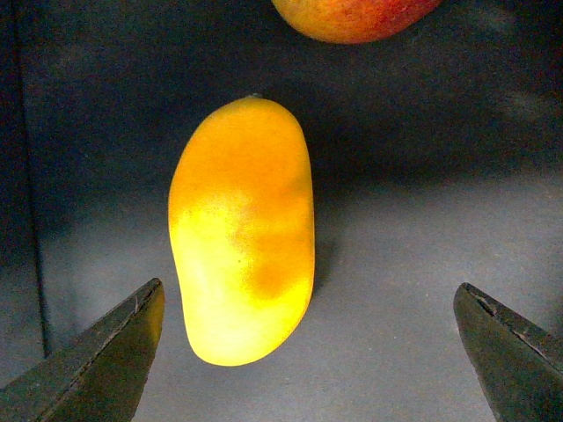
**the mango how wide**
5.7 cm

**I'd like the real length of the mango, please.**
10.9 cm

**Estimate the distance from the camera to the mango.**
12.3 cm

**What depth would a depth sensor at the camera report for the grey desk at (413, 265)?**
16.2 cm

